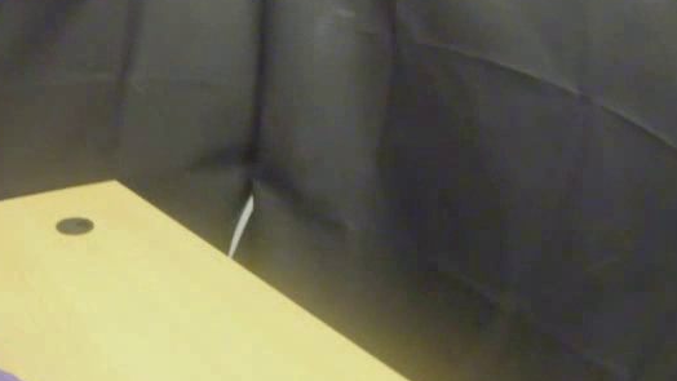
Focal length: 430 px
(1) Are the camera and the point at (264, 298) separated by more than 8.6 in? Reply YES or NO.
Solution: YES
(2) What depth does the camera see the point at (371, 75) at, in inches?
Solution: 25.2 in
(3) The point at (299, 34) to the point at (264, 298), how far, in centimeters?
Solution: 49.5 cm
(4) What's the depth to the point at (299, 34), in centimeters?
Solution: 67.3 cm
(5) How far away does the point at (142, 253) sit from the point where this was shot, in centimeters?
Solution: 45.0 cm
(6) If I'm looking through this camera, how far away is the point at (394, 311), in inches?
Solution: 26.4 in
